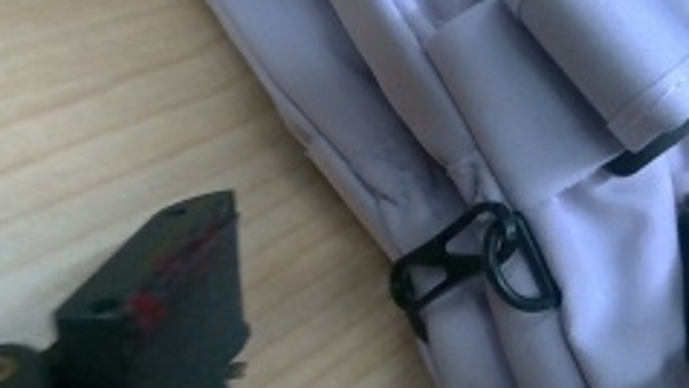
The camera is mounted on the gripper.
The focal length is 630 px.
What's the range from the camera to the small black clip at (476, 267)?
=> 3.5 in
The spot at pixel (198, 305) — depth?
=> 3.1 in
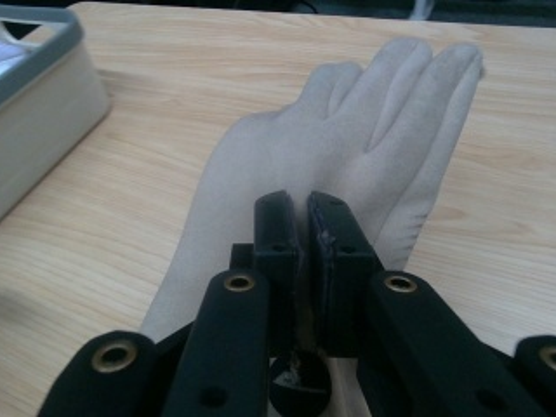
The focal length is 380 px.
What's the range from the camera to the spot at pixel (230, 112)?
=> 13.6 in
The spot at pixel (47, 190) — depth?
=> 12.1 in
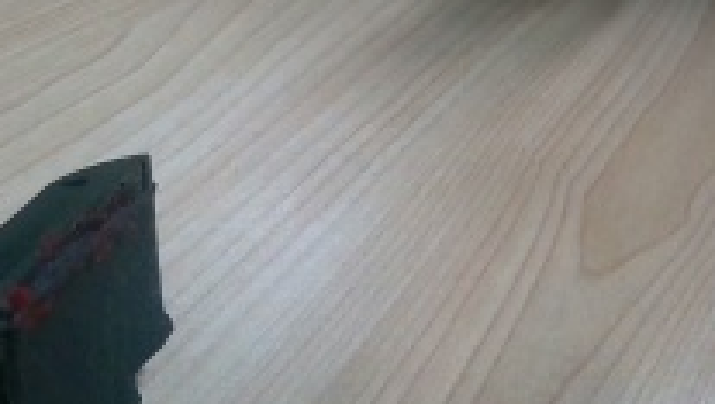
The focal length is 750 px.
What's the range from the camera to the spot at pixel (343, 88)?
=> 7.5 in
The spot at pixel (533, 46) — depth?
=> 8.4 in
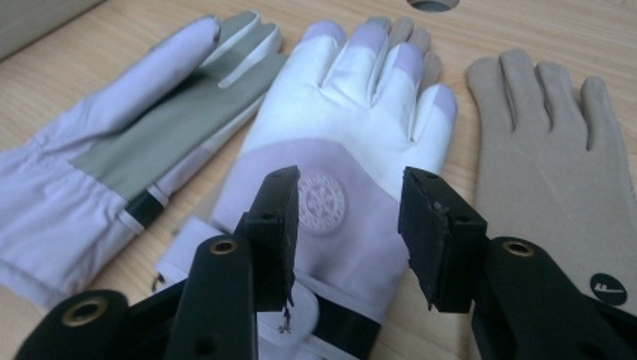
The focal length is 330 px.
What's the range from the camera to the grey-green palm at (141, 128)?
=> 8.0 in
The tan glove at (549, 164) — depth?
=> 7.1 in
